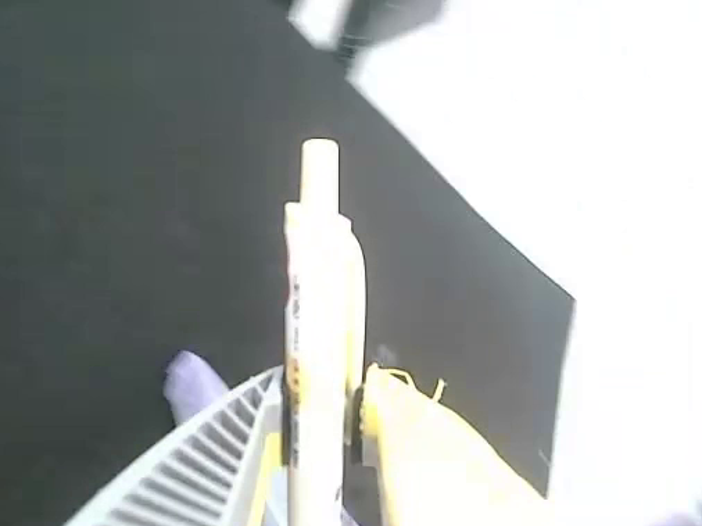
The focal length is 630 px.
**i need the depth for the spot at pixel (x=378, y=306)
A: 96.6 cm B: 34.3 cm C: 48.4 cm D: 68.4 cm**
C

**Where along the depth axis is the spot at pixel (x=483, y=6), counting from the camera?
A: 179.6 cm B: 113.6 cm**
B

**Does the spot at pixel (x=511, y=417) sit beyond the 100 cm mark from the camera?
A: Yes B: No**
B

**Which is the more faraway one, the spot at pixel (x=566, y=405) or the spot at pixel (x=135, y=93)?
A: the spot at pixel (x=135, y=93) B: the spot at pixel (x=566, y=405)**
B

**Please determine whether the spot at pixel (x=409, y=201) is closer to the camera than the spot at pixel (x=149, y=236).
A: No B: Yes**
A

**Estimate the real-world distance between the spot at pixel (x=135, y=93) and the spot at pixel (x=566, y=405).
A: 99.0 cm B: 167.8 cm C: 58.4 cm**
C

